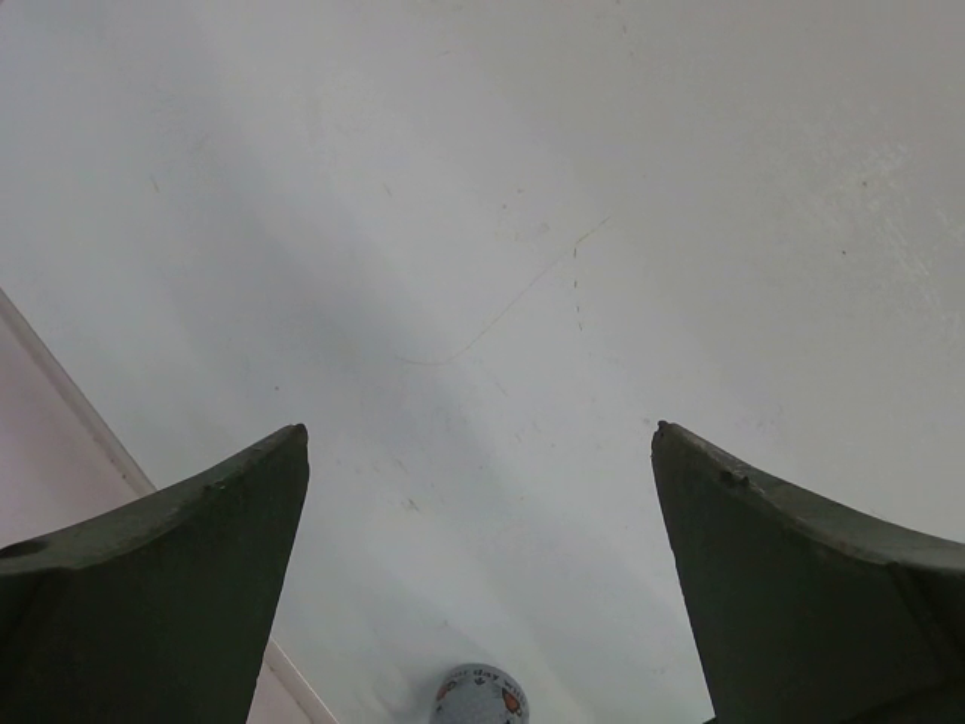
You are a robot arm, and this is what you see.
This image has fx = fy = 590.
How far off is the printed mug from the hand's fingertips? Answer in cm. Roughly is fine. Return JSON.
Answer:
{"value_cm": 32}
